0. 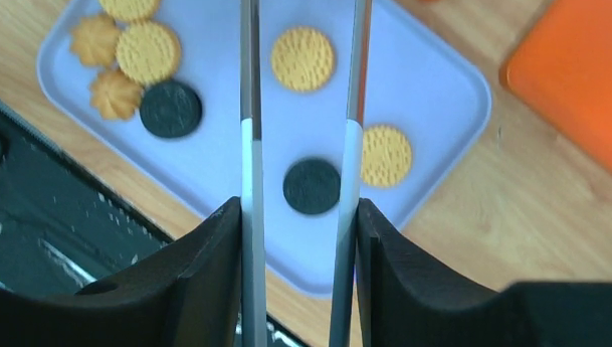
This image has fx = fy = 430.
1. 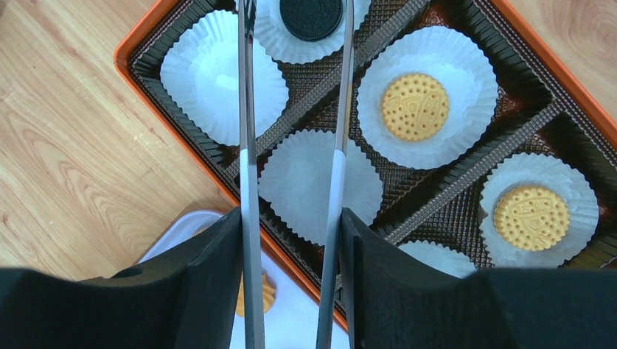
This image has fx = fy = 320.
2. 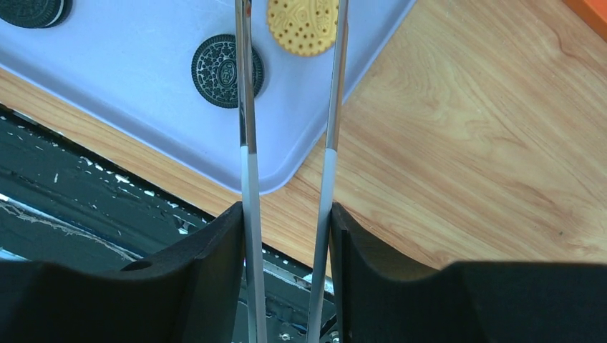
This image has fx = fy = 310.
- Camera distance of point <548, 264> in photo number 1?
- The depth is 22.7 cm.
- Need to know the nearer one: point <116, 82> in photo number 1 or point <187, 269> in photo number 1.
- Point <187, 269> in photo number 1 is in front.
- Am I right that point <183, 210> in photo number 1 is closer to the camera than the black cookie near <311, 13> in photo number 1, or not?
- no
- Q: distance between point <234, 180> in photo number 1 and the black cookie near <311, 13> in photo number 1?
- Looks like 13.1 cm.
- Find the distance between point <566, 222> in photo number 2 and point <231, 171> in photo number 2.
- Just about 28.8 cm.
